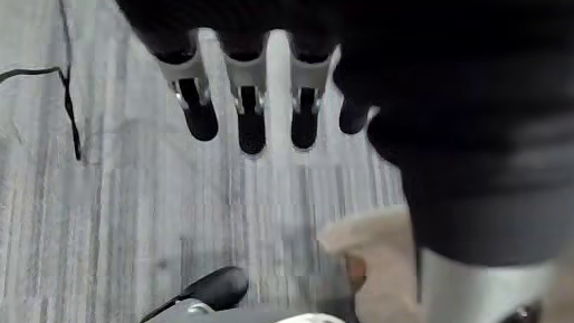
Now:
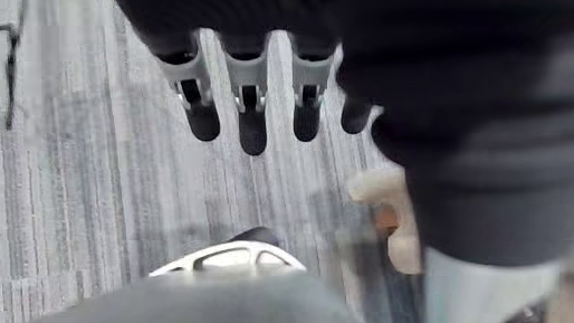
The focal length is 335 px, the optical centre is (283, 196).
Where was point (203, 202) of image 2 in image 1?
[179, 238]
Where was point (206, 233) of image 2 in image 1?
[177, 269]
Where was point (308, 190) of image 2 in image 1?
[285, 229]
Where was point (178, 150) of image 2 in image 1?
[161, 183]
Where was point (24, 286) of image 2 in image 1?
out of view
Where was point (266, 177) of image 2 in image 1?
[243, 215]
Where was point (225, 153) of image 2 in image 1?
[206, 189]
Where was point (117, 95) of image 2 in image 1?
[110, 129]
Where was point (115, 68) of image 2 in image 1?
[111, 105]
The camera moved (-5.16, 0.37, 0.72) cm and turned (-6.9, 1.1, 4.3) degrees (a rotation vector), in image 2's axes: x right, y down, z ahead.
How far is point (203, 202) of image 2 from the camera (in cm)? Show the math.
In image 1: (179, 238)
Lens distortion: small
With the camera's turn undone = (179, 238) rotated by (6.9, -1.1, -4.3) degrees = (175, 205)
Shift in x = 175 - 203 = -28 px
Pixels from centre = 175 - 283 = -108 px
Depth = (focal length * move right - pixels from centre * move ahead) / shift = (335 * (-5.16) - (-108) * 0.72) / (-28) = (-1728.6 - (-77.76)) / (-28) = -1650.84 / (-28) = 59.0 cm
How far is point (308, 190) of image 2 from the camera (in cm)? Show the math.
In image 1: (285, 229)
Lens distortion: small
With the camera's turn undone = (285, 229) rotated by (6.9, -1.1, -4.3) degrees = (280, 189)
Shift in x = 280 - 308 = -28 px
Pixels from centre = 280 - 283 = -3 px
Depth = (focal length * move right - pixels from centre * move ahead) / shift = (335 * (-5.16) - (-3) * 0.72) / (-28) = (-1728.6 - (-2.16)) / (-28) = -1726.44 / (-28) = 61.7 cm
